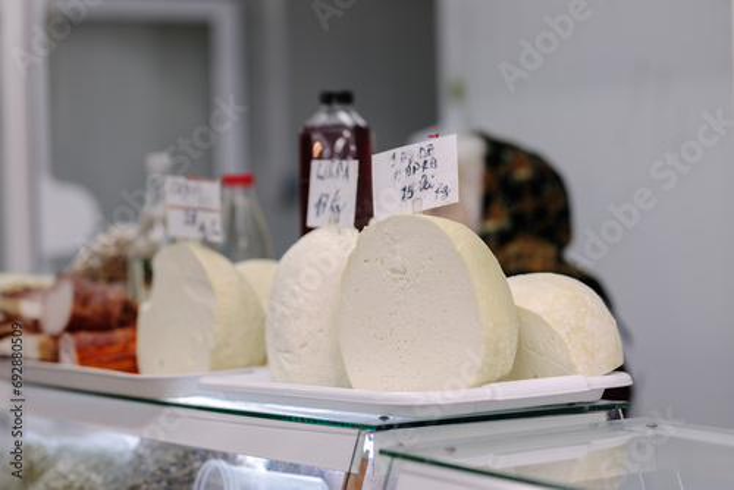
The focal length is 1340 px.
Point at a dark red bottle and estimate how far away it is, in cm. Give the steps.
Location: (336, 145)
Opposite edges: (331, 91), (354, 226)
Apparent size = √((354 − 331)² + (226 − 91)²) = 137 px
Real size ≈ 17.0 cm
Distance from the camera = focal length × real size ÷ apparent size = 1340 × 17.0 ÷ 137 = 166.3 cm
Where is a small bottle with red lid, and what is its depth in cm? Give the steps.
Location: (242, 220)
Opposite edges: (235, 173), (248, 258)
Apparent size = √((248 − 235)² + (258 − 173)²) = 86 px
Real size ≈ 12.8 cm
Distance from the camera = focal length × real size ÷ apparent size = 1340 × 12.8 ÷ 86 = 199.4 cm
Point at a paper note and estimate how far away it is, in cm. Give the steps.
Location: (332, 192)
Opposite edges: (325, 225), (338, 160)
Apparent size = √((338 − 325)² + (225 − 160)²) = 66 px
Real size ≈ 7.7 cm
Distance from the camera = focal length × real size ÷ apparent size = 1340 × 7.7 ÷ 66 = 156.3 cm
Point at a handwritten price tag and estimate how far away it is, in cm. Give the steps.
Location: (416, 178)
Opposite edges: (373, 197), (457, 157)
Apparent size = √((457 − 373)² + (197 − 157)²) = 93 px
Real size ≈ 10.0 cm
Distance from the camera = focal length × real size ÷ apparent size = 1340 × 10.0 ÷ 93 = 144.1 cm
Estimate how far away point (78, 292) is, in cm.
188.8
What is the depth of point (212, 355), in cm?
163.6
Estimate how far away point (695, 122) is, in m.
2.688
